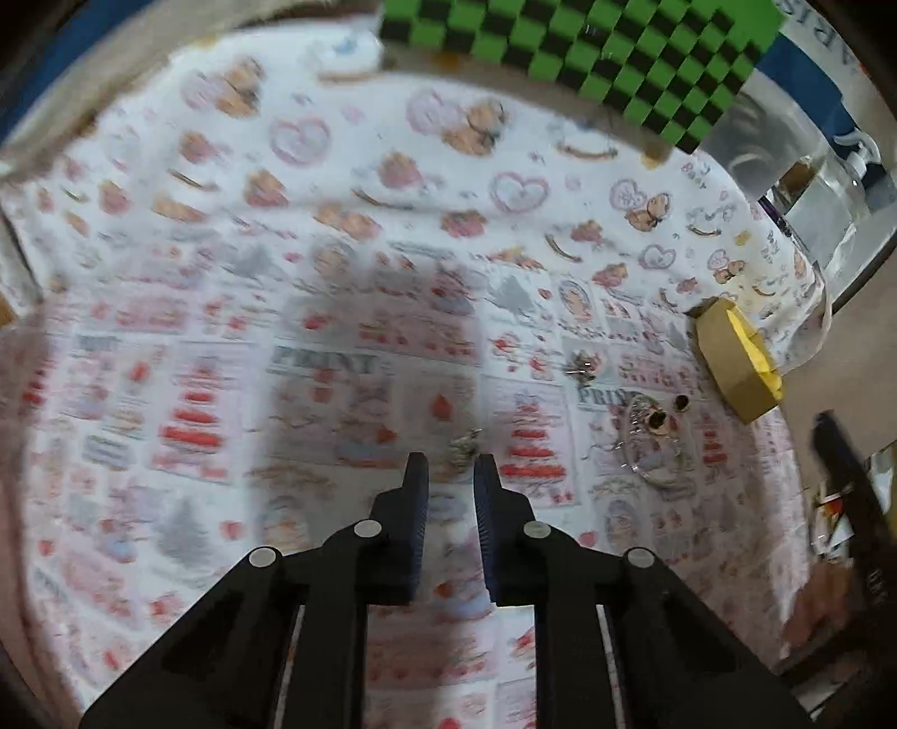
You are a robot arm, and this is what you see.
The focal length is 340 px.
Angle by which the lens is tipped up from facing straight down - 34°
